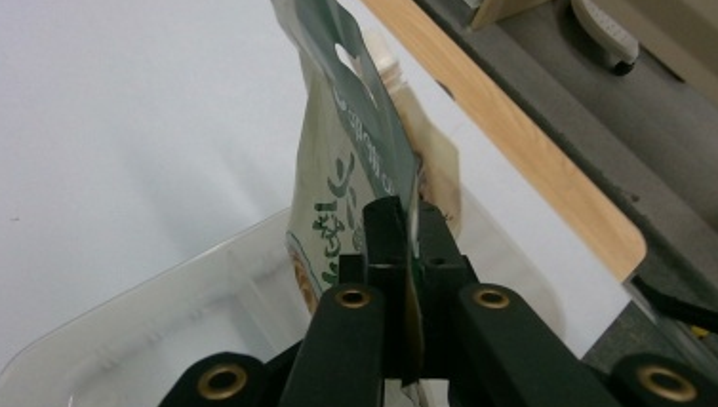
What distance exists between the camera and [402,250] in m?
0.08

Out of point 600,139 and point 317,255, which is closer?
point 317,255

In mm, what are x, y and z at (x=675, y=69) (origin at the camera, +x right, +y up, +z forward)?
(868, 369, 1119)

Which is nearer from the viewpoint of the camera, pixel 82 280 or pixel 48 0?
pixel 82 280

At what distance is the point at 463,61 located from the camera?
0.46 m

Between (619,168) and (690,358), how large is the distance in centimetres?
60.1

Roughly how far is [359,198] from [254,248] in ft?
0.53

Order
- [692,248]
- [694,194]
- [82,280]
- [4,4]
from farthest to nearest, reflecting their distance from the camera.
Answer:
[694,194] > [692,248] > [4,4] > [82,280]

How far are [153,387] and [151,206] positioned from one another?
113 millimetres

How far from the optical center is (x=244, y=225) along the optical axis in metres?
0.28

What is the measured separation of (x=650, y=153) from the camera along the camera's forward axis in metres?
1.44

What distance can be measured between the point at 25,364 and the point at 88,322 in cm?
3.2

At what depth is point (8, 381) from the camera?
0.21m

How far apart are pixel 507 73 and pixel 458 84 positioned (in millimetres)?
1154

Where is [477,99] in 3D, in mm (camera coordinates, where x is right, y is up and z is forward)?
(126, 110, 438)

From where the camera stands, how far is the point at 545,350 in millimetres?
58

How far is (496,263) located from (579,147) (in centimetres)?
132.3

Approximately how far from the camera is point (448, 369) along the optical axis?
3.08 inches

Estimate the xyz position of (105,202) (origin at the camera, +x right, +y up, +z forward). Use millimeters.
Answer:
(-164, 1, 268)

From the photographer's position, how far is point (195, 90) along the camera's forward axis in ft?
1.08

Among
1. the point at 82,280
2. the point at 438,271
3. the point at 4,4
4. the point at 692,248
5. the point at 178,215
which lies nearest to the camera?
the point at 438,271

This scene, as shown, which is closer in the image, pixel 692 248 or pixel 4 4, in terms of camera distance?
pixel 4 4

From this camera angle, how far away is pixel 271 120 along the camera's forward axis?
33.3 cm
